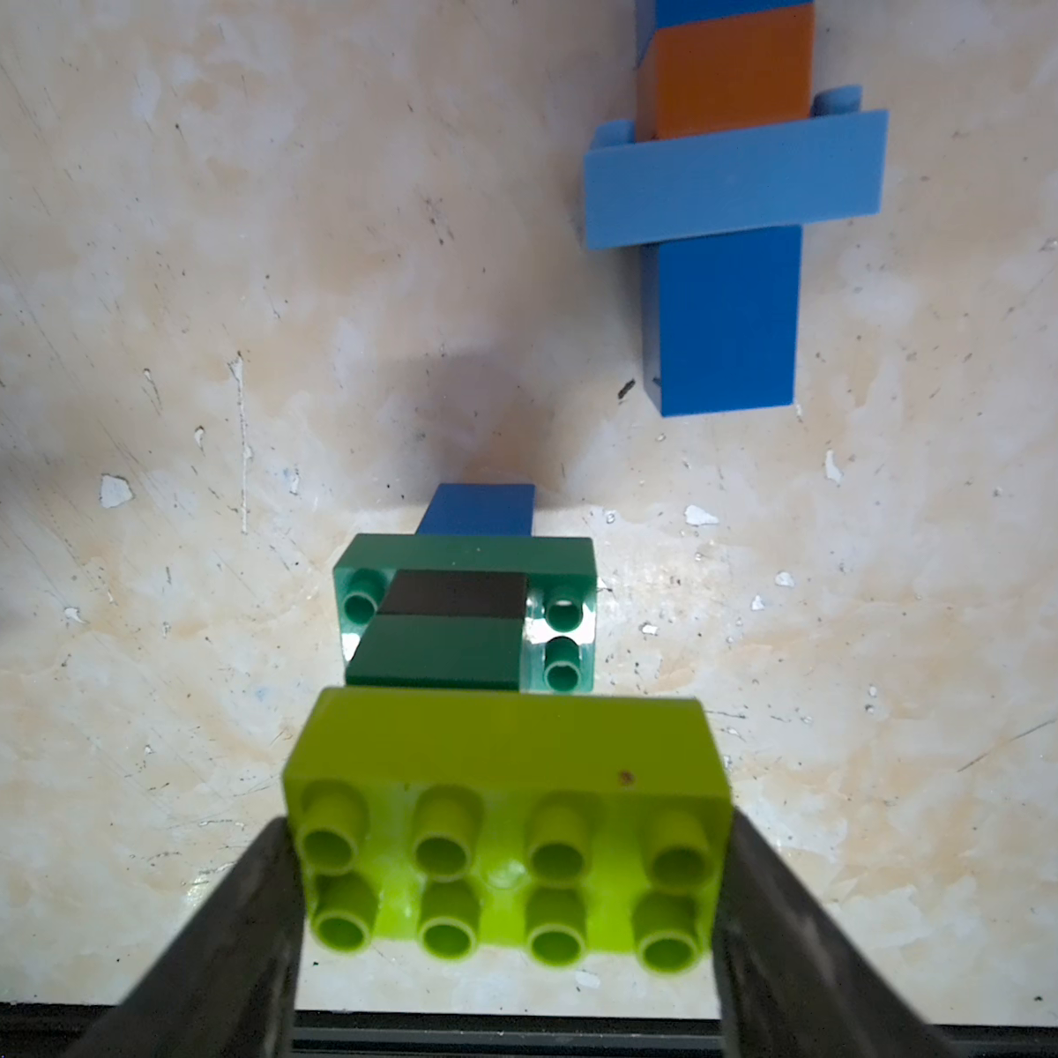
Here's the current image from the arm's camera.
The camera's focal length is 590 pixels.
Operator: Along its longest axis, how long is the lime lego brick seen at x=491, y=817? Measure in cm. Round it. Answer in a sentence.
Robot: It's 6 cm long.
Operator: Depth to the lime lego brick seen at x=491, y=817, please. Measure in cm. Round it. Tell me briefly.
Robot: 8 cm from the camera.
